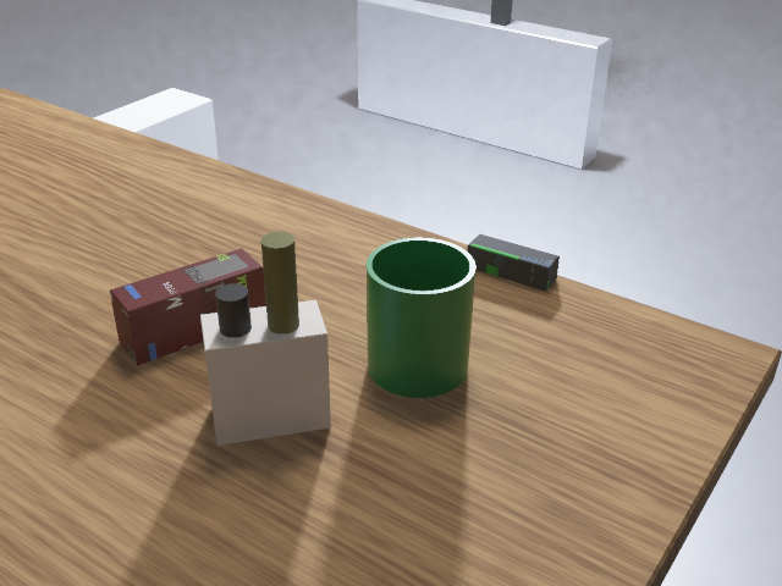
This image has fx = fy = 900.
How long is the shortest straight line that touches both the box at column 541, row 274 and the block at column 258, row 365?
Approximately 19.2 cm.

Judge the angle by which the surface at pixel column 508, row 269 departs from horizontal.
Approximately 90°.

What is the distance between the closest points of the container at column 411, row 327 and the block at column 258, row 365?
Approximately 3.6 cm.

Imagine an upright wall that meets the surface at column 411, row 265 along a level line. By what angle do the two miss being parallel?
Approximately 0°.

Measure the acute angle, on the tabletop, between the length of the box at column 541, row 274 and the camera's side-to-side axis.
Approximately 30°.

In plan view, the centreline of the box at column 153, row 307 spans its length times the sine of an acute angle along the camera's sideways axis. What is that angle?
Approximately 54°.

